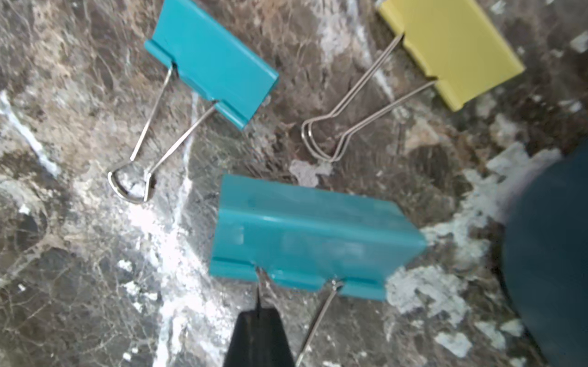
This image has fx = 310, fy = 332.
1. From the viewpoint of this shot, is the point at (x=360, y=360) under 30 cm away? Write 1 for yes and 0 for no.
1
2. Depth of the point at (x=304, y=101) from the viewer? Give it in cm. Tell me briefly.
Looks like 13.3 cm.
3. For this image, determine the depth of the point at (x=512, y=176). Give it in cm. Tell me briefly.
Looks like 14.7 cm.
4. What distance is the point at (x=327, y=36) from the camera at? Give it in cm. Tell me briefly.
The point at (x=327, y=36) sits about 13.0 cm away.
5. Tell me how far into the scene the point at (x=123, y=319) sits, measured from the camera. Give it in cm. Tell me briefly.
Depth: 13.7 cm.
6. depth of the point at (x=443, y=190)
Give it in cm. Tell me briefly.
Approximately 14.4 cm.
